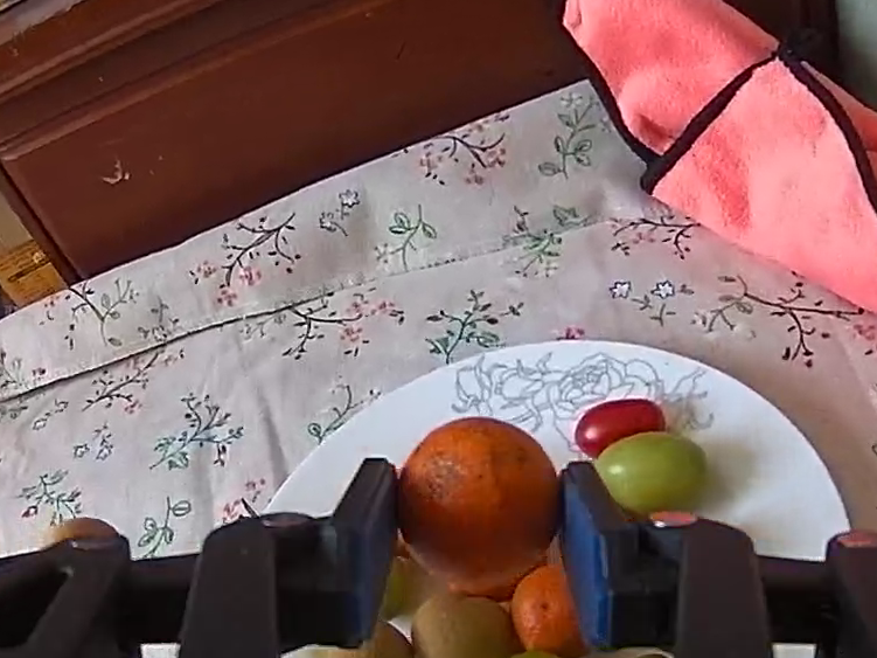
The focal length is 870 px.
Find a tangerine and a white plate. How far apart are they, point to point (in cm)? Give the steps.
Tangerine: pixel (481, 500), depth ~ 13.1 cm
White plate: pixel (773, 484), depth ~ 27.1 cm
Gap in the image plane ~ 10.4 cm
Depth gap = 27.1 - 13.1 = 14.0 cm
Straight-line distance = sqrt(gap in the image plane**2 + depth gap**2) = sqrt(10.4**2 + 14.0**2) = 17.4 cm
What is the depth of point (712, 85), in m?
0.384
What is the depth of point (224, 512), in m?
0.345
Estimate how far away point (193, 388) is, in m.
0.416
